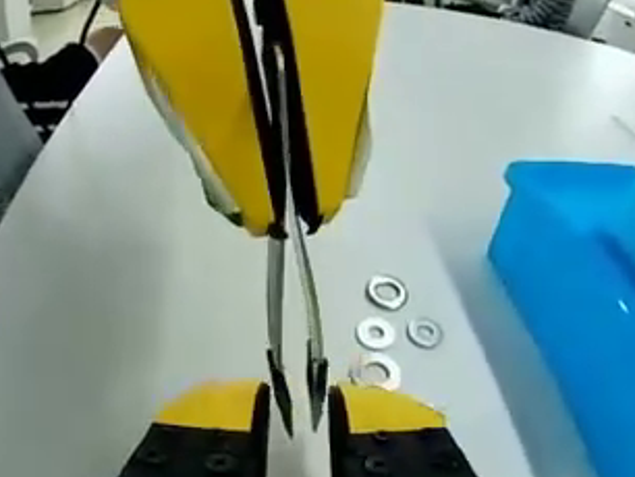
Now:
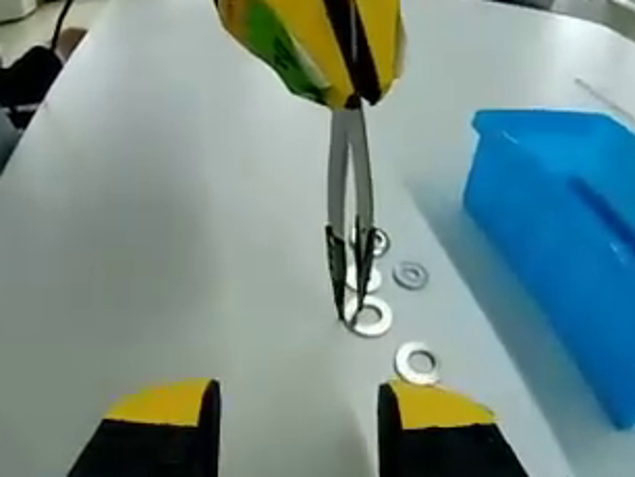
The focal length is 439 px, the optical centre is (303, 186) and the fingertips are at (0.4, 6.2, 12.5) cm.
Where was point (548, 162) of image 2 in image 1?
[577, 219]
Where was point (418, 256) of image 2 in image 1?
[435, 313]
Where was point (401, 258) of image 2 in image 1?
[417, 313]
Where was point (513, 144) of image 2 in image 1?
[544, 199]
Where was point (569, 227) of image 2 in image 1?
[591, 288]
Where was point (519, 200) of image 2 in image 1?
[544, 258]
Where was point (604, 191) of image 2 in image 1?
[632, 249]
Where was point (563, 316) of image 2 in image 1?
[575, 388]
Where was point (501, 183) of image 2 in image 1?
[527, 240]
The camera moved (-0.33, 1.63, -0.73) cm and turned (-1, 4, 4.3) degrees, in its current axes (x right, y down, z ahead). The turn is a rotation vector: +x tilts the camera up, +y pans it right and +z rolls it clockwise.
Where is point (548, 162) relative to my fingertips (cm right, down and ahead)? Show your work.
In image 1: (577, 219)
Lens distortion: too large to triangulate
Depth by eye ≈ 23.8 cm
Right of the camera ≈ 15.0 cm
Down from the camera ≈ -1.5 cm
Offset = (right, down, depth) - fingertips = (15.0, -1.5, 23.8) - (0.4, 6.2, 12.5) = (14.6, -7.7, 11.3) cm
Between the fingers? no
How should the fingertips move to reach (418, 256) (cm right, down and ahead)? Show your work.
In image 1: (435, 313)
Lens distortion: too large to triangulate
Depth by eye ≈ 19.6 cm
Right of the camera ≈ 5.3 cm
Down from the camera ≈ 3.2 cm
Offset = (right, down, depth) - fingertips = (5.3, 3.2, 19.6) - (0.4, 6.2, 12.5) = (4.9, -3.0, 7.1) cm
Between the fingers? no
